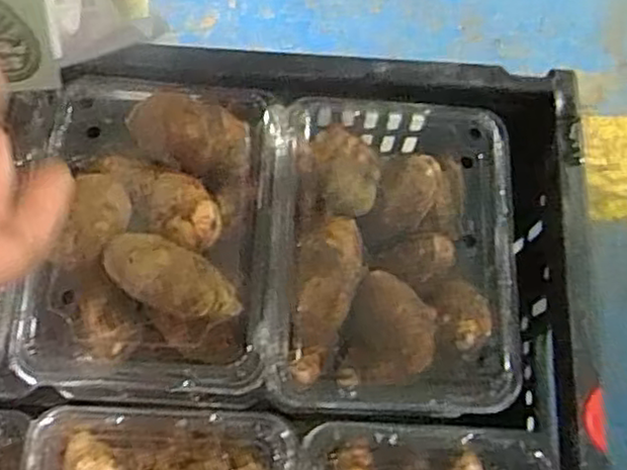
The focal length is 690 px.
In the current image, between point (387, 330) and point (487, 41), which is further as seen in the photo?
point (487, 41)

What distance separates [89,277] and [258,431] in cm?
12.8

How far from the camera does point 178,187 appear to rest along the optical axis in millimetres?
392

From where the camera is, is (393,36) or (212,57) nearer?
(212,57)

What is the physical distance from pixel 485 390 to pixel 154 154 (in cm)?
22.3

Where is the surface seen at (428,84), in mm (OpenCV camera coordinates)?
(68, -89, 404)

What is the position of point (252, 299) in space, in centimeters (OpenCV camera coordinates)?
(-3.3, 3.5, 37.9)

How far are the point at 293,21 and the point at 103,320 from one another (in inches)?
21.89

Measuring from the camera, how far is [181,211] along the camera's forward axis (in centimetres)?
37.9

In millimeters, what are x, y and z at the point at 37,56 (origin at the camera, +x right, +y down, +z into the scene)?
(-101, -66, 255)

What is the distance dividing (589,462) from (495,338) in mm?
74

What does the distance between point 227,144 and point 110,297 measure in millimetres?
108

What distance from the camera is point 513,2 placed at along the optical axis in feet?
2.841

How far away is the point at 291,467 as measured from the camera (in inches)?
13.85

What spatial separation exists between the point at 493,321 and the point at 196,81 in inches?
8.46

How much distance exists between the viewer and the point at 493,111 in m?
0.405

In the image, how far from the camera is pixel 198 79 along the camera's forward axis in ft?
1.319

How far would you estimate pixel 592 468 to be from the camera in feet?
1.096

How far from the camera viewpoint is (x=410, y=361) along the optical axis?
373mm

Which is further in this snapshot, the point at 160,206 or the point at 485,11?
the point at 485,11

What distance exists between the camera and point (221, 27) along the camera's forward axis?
2.741 feet
